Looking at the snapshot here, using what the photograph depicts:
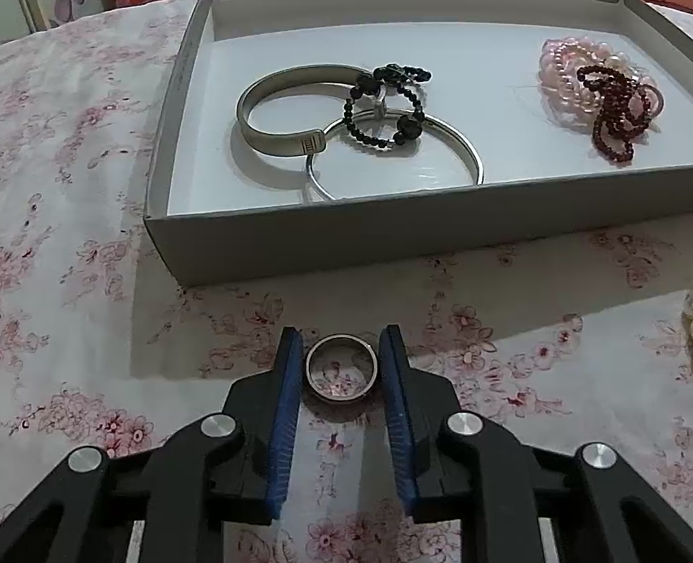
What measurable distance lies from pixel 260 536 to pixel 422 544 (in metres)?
0.042

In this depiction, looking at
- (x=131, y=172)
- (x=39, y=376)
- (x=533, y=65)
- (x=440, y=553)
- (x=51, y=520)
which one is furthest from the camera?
(x=533, y=65)

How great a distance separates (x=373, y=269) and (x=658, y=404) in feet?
0.366

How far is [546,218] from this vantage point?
5.59 inches

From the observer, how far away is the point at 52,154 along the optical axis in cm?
18.7

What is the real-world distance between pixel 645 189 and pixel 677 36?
0.687ft

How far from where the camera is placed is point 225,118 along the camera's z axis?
194mm

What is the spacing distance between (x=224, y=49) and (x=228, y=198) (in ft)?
0.422

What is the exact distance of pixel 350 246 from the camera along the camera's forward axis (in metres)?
0.137

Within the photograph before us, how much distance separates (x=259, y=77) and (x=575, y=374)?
0.203 meters

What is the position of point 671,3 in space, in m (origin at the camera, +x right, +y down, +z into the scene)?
(1.023, -0.817, 0.891)

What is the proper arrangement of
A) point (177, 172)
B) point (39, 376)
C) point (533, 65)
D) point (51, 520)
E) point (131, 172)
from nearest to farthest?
point (51, 520)
point (39, 376)
point (177, 172)
point (131, 172)
point (533, 65)

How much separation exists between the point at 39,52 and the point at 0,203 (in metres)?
0.188

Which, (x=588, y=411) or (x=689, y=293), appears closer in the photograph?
(x=588, y=411)

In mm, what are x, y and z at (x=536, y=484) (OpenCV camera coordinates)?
(34, 38, 70)

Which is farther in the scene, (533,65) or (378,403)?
(533,65)

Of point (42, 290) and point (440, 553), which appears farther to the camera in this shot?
point (42, 290)

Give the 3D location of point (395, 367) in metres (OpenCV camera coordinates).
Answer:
(0.012, 0.021, 0.105)

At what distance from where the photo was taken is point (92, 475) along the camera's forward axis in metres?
0.065

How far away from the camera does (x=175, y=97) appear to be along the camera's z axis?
6.33 inches

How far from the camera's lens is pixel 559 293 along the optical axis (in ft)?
0.469

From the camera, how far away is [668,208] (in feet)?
0.504

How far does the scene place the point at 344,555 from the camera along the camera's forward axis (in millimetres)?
101
